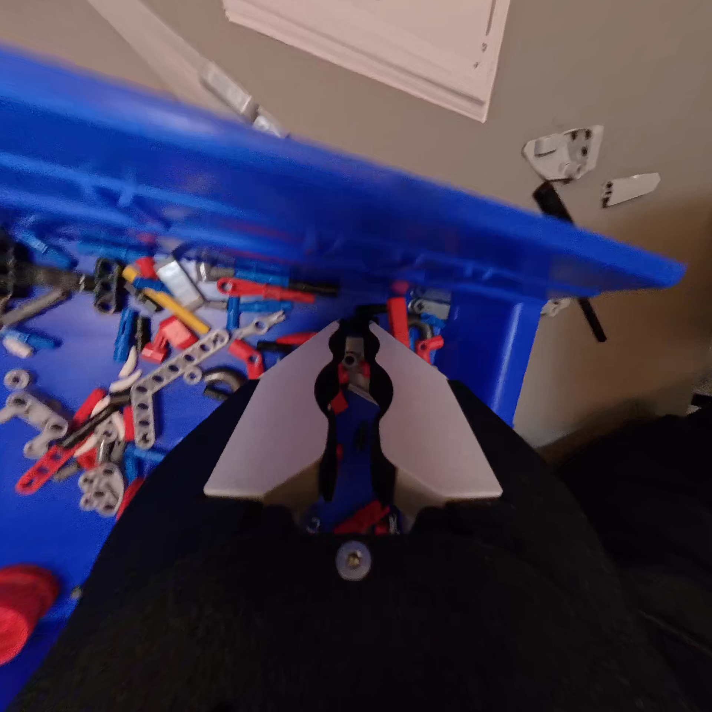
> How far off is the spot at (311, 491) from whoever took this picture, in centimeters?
Approx. 7.0 centimeters.
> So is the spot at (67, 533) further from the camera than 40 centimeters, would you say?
No.
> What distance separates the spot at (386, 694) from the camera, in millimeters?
Approx. 38 millimeters.
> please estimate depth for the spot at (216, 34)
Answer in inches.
Approx. 4.8 inches.
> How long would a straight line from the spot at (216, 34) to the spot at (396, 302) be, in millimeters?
Approx. 133 millimeters.
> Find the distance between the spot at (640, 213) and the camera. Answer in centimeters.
Approx. 19.9 centimeters.
